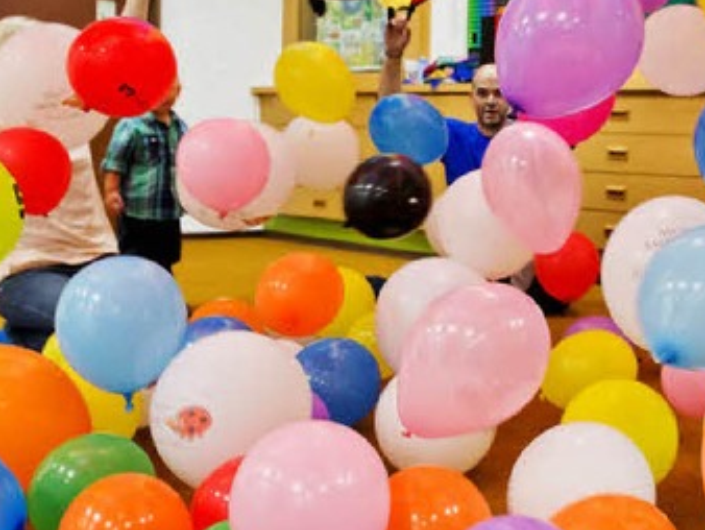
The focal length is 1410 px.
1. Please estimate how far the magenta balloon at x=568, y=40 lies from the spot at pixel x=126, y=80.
About 0.83 m
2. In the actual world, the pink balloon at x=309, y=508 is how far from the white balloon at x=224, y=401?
About 0.41 m
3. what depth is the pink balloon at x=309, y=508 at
About 1.85 m
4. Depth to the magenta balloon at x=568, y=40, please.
About 2.27 m
